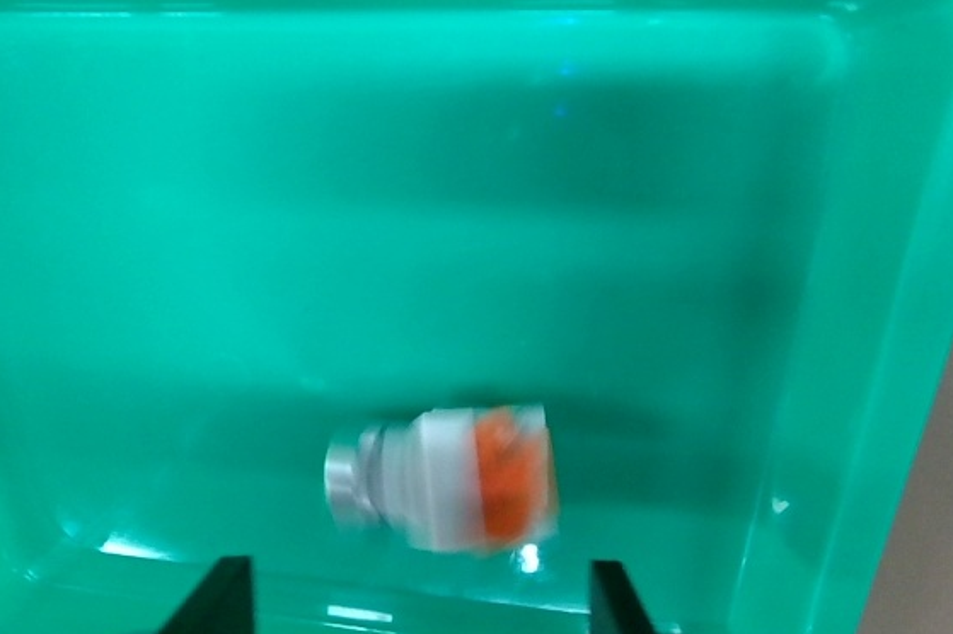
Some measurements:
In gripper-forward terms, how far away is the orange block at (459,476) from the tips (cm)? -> About 3.7 centimetres
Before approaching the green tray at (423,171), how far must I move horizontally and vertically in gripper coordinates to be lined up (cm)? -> 0.1 centimetres to the left; 10.4 centimetres up
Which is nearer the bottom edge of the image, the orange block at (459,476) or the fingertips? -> The fingertips
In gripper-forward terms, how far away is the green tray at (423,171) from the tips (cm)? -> About 2.5 centimetres
